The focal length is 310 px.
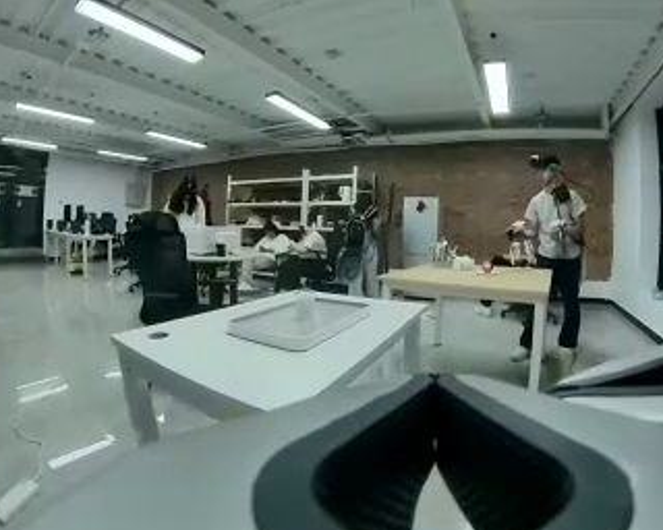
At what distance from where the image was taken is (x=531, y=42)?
4.338 ft

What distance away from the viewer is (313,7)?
1.452 m

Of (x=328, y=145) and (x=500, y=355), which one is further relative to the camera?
(x=328, y=145)

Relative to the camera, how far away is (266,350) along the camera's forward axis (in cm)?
48.9

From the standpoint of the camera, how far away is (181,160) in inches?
164.66

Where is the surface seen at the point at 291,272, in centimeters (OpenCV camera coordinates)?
(-36.4, 6.6, 292.9)

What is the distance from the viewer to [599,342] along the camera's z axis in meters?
1.489

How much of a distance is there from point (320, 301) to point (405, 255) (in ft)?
7.427

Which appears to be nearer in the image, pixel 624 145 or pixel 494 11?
pixel 494 11

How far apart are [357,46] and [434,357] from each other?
2005 mm

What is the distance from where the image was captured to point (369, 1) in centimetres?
132.7

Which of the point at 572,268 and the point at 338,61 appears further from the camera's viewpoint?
the point at 338,61

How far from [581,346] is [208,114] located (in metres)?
3.798

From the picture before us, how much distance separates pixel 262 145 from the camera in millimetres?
3926

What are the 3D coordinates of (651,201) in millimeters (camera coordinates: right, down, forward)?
(2256, -416, 1437)

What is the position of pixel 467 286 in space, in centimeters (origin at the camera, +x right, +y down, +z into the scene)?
(46.0, 8.4, 101.0)

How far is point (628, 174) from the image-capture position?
1671mm

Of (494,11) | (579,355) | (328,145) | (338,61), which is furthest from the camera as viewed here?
(328,145)

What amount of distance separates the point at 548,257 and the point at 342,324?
1294mm

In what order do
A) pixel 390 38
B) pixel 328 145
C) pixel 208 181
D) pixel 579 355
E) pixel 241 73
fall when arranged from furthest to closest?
pixel 208 181
pixel 328 145
pixel 241 73
pixel 390 38
pixel 579 355

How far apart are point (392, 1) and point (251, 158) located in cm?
325.5

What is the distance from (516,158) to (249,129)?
2.926m

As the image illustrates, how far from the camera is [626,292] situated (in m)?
1.795
